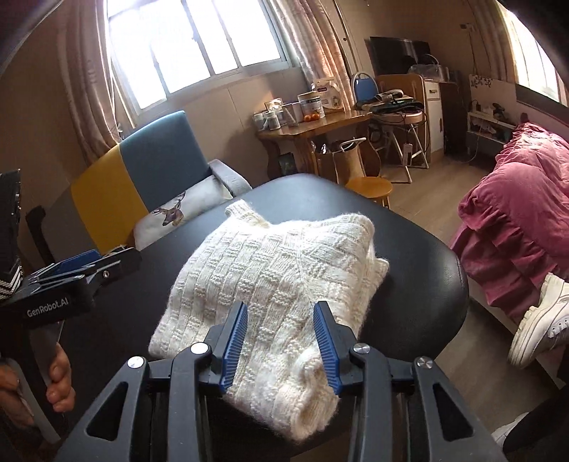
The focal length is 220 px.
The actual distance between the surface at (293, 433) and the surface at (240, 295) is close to 13.6 cm.
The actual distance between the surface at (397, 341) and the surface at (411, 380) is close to 18.1 cm.
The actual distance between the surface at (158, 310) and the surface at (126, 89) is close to 134.8 cm.
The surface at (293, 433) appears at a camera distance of 11.1 cm.
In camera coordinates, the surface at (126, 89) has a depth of 79.8 cm.
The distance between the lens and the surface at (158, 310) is 35.5 cm.
